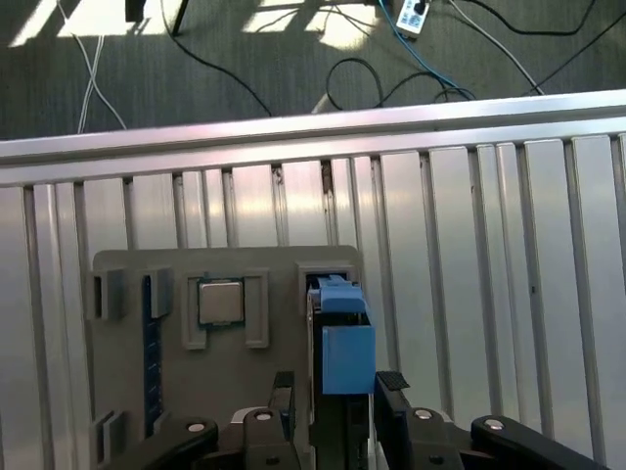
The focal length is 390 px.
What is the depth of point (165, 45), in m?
1.159
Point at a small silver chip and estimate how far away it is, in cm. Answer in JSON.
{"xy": [220, 299], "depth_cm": 29.2}
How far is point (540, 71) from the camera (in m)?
1.179
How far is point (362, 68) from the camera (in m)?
1.168
